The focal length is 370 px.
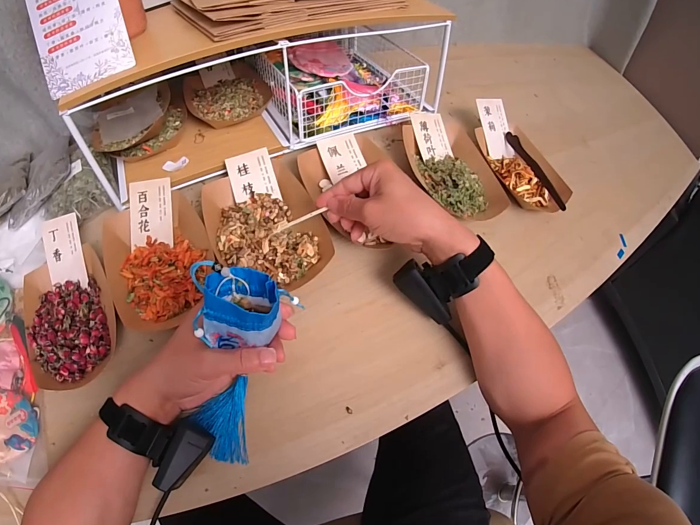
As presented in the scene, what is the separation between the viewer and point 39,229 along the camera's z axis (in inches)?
14.64

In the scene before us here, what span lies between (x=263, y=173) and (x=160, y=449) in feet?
1.08

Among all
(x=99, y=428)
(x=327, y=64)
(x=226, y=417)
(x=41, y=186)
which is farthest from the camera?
(x=327, y=64)

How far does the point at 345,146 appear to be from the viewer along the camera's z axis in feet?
1.54

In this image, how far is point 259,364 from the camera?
0.920 ft

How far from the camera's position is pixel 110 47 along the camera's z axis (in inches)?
10.44

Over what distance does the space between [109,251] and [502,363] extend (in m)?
0.43

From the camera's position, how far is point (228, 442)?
300 millimetres

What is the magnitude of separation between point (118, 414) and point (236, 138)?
378mm

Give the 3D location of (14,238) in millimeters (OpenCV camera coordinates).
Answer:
(-458, -39, 347)

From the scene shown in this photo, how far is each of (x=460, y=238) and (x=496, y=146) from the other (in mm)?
303

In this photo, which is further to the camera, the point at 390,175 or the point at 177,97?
the point at 177,97

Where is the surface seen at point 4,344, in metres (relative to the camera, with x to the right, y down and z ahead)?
(-0.401, 0.098, 0.278)

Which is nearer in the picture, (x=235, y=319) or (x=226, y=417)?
(x=235, y=319)

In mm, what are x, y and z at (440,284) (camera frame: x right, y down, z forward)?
(89, 21, 349)

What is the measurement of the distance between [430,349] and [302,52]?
0.46 meters

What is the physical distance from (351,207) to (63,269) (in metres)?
0.34

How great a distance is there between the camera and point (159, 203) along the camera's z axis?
1.284 ft

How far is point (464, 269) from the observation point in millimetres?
320

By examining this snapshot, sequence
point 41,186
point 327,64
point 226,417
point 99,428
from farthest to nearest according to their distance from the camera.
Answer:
1. point 327,64
2. point 41,186
3. point 226,417
4. point 99,428

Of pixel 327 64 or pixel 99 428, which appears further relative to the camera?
pixel 327 64

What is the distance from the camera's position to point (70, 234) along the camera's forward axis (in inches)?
13.35

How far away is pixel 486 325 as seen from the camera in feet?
1.05
